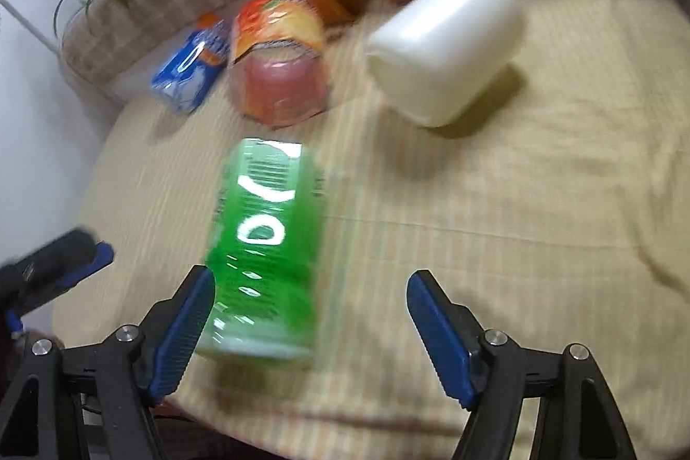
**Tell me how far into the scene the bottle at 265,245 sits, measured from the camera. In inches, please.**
Depth: 6.1 in.

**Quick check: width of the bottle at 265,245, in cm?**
5.9 cm or so.

